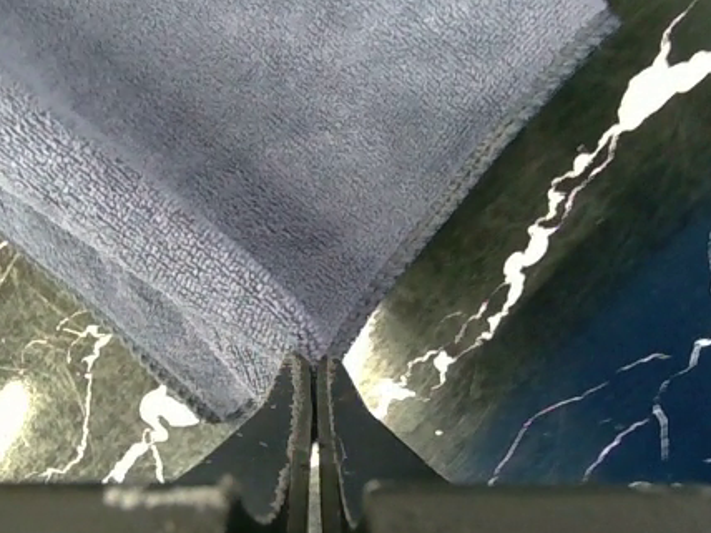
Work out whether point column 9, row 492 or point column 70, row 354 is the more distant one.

point column 70, row 354

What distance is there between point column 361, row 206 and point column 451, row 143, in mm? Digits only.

30

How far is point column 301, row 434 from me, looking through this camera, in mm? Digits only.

98

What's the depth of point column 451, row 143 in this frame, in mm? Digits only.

181

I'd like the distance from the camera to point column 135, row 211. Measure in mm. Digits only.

148

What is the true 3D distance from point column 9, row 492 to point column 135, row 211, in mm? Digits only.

122

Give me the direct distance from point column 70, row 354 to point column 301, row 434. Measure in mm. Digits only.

161

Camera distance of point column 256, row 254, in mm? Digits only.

159

